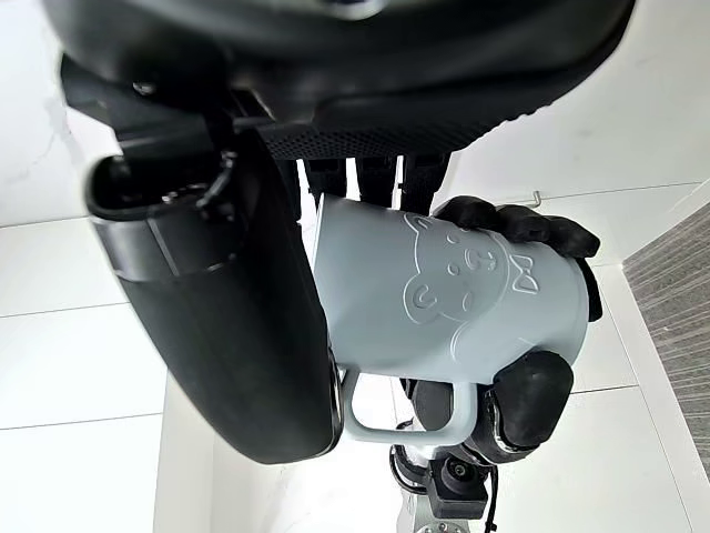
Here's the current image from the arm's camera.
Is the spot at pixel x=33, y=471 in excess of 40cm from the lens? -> yes
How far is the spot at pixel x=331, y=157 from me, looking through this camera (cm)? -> 8.2cm
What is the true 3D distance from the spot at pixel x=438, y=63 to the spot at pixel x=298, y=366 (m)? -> 0.063m
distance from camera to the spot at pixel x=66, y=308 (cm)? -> 77.5cm
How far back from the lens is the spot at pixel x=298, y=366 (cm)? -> 7.5cm
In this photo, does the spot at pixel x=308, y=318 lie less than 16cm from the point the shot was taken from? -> yes
